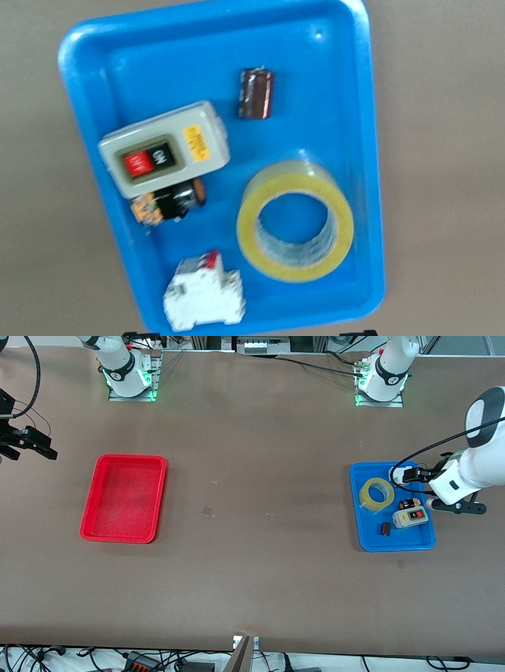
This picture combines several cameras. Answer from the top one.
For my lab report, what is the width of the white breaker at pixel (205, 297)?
8.0cm

